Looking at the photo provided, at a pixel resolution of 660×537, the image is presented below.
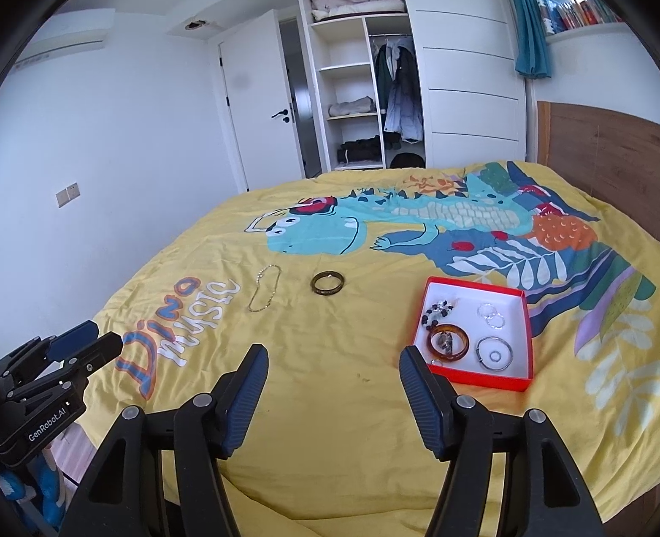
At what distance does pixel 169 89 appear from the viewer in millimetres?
1466

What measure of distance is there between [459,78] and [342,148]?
1008mm

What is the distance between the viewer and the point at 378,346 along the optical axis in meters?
0.419

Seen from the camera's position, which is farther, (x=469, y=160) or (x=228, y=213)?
(x=469, y=160)

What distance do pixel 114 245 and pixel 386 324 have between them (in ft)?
5.555

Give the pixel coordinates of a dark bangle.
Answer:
[327,283]

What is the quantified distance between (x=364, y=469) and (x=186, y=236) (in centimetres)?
114.1

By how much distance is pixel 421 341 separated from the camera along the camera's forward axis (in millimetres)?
410

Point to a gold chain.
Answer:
[265, 288]

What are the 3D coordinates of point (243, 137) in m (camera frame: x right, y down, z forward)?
(-0.825, -1.259, 2.182)

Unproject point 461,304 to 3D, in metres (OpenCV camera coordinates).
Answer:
(0.254, 0.067, 0.457)

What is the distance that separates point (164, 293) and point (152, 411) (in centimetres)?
41.9

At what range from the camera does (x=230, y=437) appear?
0.067 metres

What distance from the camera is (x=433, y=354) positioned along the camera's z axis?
1.249ft

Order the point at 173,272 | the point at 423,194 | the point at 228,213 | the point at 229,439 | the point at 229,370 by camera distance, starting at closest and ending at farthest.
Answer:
the point at 229,439, the point at 229,370, the point at 173,272, the point at 423,194, the point at 228,213

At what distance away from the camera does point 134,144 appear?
51.01 inches

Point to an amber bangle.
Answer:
(448, 341)

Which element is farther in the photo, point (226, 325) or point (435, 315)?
point (226, 325)

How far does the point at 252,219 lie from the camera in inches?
40.68

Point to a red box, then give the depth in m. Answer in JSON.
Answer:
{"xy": [488, 381], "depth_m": 0.300}

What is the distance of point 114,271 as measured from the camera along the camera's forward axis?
1.245 meters

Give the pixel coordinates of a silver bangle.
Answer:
[495,353]
